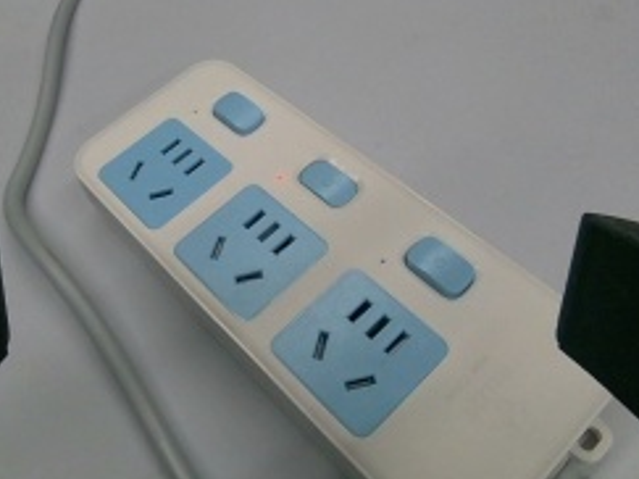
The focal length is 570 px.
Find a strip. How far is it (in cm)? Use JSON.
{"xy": [316, 293], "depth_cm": 15.8}
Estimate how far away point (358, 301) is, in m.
0.155
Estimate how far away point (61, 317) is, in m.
0.198
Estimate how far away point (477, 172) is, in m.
0.206
